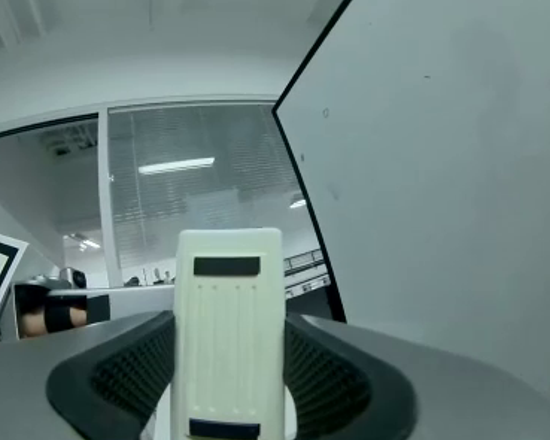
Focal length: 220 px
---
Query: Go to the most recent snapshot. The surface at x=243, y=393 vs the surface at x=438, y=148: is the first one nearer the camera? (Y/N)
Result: Y
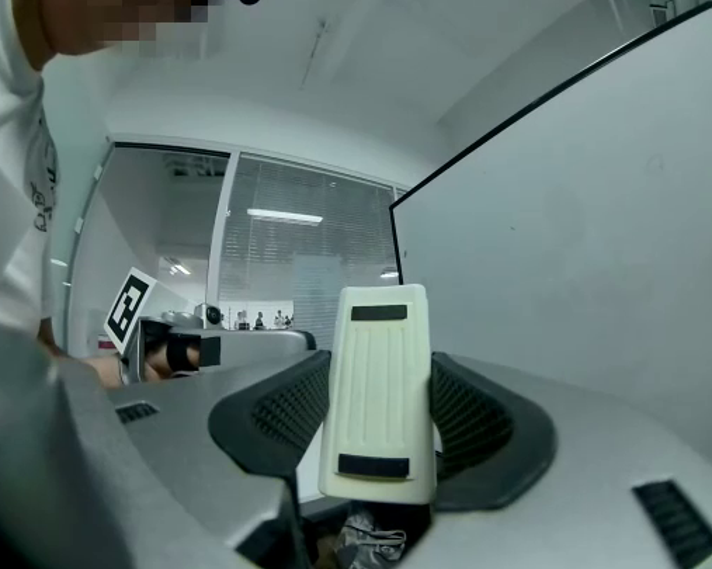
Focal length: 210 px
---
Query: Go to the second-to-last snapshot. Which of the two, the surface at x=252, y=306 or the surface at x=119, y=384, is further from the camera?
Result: surface at x=252, y=306
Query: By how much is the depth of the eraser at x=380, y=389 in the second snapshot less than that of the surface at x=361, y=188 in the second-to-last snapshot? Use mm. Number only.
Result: 395
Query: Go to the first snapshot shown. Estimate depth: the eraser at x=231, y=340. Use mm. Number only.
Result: 89
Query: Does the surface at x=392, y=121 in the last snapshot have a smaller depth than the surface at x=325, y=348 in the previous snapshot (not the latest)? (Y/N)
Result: N
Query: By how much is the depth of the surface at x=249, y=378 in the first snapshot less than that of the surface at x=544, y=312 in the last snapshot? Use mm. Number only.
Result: 250
